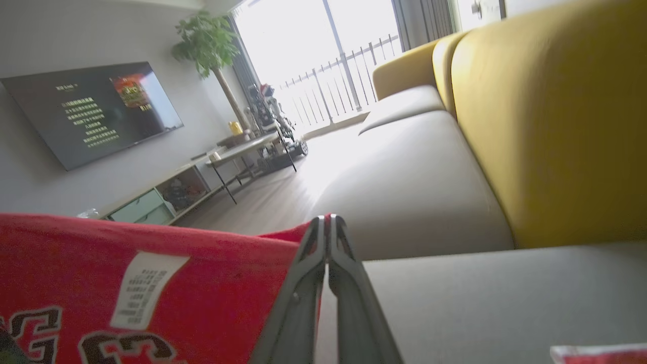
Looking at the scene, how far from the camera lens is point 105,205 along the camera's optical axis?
2.180 m

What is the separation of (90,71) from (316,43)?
271.7 cm

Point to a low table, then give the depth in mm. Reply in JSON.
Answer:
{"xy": [247, 146], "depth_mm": 2455}

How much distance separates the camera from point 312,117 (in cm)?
414.9

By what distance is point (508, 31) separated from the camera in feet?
1.791

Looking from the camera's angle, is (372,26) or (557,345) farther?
(372,26)

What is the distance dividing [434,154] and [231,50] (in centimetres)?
337.4

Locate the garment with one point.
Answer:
(202,282)

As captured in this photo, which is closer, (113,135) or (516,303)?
(516,303)

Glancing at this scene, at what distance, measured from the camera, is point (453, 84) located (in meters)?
1.334

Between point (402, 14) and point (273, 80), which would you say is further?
point (273, 80)

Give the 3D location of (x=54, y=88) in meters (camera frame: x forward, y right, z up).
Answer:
(1.897, -2.174, 0.927)

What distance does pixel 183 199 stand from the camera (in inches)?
103.54

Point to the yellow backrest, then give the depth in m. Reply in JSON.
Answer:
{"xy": [546, 127], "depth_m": 0.398}

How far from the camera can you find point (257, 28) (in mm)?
3709

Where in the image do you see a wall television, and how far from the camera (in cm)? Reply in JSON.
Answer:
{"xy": [90, 111], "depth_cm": 211.6}

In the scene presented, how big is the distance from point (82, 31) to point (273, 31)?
2.325m

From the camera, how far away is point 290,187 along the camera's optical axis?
236.2cm

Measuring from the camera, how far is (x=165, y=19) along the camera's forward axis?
9.785 ft

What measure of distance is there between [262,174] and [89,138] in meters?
1.675

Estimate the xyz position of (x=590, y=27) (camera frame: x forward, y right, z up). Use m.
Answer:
(0.320, 0.372, 0.245)
